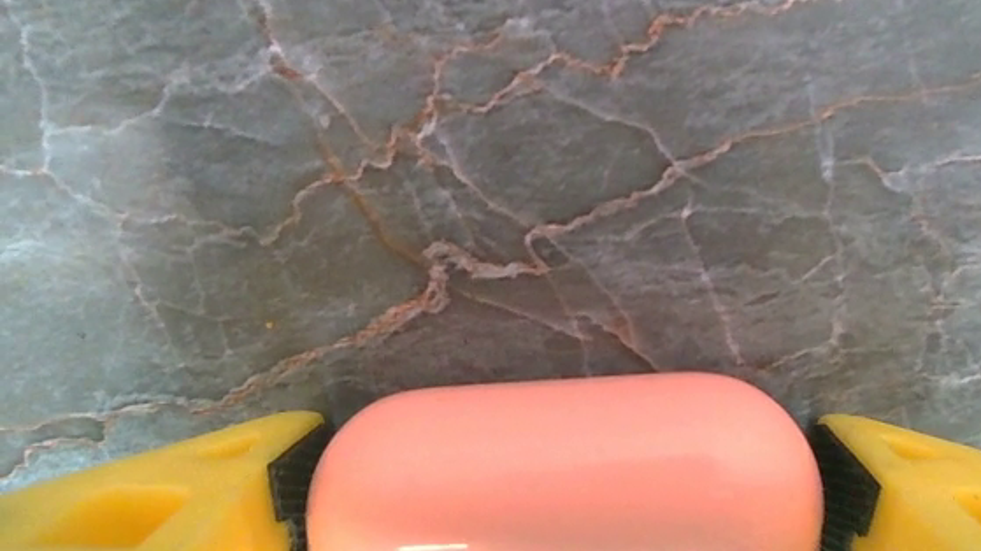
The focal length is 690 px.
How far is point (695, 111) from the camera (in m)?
0.07
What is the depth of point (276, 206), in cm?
7.9
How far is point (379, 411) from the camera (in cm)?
8.1
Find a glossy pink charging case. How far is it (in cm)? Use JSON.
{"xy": [644, 492], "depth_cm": 7.3}
